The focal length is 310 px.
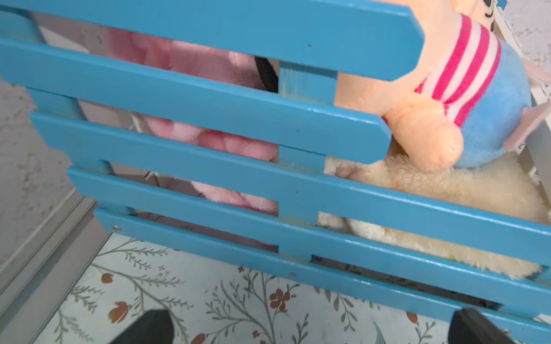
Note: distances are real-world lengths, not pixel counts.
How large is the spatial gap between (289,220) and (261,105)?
6.6 cm

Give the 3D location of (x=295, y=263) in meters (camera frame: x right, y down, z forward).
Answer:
(0.013, 0.051, 0.186)

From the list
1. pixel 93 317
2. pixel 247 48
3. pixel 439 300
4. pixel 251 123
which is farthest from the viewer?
pixel 93 317

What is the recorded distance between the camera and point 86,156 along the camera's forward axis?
0.175 m

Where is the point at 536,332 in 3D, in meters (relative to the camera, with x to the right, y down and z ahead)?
(0.148, 0.085, 0.159)

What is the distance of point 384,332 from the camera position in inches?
7.10

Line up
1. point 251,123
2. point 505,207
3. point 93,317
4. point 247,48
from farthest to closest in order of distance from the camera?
1. point 93,317
2. point 505,207
3. point 251,123
4. point 247,48

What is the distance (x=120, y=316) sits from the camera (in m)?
0.197

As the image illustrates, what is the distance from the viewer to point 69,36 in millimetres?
151

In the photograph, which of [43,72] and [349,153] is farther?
[43,72]

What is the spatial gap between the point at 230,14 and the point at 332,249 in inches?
4.61

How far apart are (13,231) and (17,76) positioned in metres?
0.158

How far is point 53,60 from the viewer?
0.133 metres

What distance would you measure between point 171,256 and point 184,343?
0.173 ft

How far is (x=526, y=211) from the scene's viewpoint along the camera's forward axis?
14.0 cm

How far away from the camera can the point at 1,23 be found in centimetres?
13.5

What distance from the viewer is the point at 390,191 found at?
0.126m

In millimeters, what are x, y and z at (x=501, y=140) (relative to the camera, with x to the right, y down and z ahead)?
(119, -15, 145)

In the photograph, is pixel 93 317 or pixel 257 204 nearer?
pixel 257 204

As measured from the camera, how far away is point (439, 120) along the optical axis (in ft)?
0.470

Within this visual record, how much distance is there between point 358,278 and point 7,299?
0.696ft

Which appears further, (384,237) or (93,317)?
(93,317)

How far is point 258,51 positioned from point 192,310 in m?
0.155
